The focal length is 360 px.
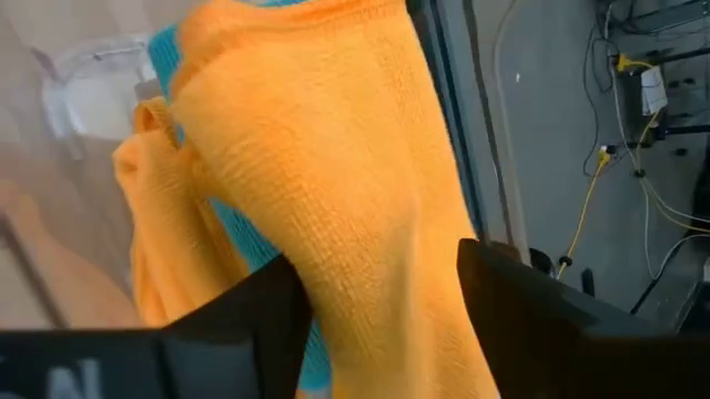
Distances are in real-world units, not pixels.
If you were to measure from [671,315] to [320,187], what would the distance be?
452.9cm

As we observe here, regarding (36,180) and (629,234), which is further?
(629,234)

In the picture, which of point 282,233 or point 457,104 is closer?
point 282,233

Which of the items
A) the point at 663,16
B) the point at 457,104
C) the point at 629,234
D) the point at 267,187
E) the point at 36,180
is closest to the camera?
the point at 267,187

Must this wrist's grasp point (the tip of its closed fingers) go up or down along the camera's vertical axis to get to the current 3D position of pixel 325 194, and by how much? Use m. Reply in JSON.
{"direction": "up", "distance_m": 0.020}

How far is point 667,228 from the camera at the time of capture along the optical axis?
3.226 metres

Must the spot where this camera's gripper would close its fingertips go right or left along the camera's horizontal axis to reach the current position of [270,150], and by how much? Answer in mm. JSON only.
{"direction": "left", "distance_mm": 30}

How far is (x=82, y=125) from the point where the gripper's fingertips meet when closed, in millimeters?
135

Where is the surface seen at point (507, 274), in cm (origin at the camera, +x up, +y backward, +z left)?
(-1.7, -8.4, -3.5)

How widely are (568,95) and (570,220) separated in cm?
74.9

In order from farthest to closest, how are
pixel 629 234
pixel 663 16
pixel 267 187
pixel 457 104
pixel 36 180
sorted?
pixel 629 234 → pixel 663 16 → pixel 457 104 → pixel 36 180 → pixel 267 187

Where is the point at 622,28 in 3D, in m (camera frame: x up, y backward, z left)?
(1.160, -2.407, -1.790)

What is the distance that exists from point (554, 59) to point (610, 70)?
2.443 ft

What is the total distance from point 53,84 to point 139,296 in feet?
0.298

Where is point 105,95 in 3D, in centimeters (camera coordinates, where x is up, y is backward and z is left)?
(4.3, -14.8, 10.4)

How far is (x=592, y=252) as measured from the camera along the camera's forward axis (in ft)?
7.952

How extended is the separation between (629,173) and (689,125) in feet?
2.054

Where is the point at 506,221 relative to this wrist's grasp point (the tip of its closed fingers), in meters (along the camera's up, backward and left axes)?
(0.002, -0.189, -0.113)

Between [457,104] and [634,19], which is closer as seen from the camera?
[457,104]

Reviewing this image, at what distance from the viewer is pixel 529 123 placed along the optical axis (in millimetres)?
1897

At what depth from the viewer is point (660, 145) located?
9.612 feet

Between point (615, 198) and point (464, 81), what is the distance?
292.6 centimetres

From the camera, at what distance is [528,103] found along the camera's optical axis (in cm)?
188.7

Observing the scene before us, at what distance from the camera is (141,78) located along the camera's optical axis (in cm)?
15.4

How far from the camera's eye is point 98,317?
151mm

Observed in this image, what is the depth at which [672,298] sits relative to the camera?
3338 mm

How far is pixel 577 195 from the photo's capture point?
2.248 metres
